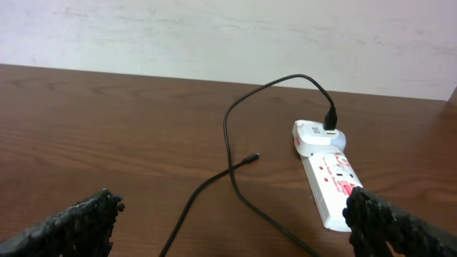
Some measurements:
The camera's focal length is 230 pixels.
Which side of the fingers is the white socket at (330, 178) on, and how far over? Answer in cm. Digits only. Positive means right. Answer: 14
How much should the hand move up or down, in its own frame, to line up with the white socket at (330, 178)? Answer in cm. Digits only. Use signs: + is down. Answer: 13
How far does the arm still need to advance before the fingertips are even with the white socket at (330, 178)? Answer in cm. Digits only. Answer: 19
